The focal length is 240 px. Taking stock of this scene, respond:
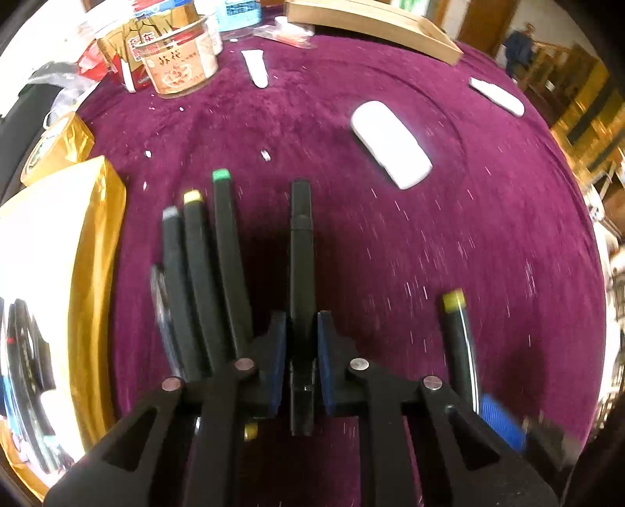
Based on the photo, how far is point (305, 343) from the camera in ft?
0.365

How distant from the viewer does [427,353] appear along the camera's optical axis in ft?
0.394

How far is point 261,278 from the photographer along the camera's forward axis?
0.442 ft

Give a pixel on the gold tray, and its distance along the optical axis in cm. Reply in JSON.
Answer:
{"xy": [93, 242], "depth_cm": 11.1}

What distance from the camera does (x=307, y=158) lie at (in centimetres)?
16.4

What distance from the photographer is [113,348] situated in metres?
0.114

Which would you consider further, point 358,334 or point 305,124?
point 305,124

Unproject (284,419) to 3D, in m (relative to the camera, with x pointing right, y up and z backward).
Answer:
(-0.009, -0.087, -0.108)

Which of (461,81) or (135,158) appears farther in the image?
(461,81)

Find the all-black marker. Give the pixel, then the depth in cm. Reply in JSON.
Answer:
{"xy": [300, 249], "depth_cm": 12.6}

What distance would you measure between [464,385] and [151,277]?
0.641 ft

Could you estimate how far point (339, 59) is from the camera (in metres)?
0.225

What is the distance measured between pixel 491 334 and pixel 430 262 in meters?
0.073

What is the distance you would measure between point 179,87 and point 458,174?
287mm

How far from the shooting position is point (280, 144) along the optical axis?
6.63 inches

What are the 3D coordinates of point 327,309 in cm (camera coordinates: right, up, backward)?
(1.5, -2.9, -12.9)

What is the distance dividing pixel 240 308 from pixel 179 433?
2.78 inches

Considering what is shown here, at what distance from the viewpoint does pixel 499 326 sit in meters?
0.123

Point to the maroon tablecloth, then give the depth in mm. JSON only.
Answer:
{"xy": [449, 249], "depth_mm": 142}

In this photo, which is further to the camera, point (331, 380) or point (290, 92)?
point (290, 92)
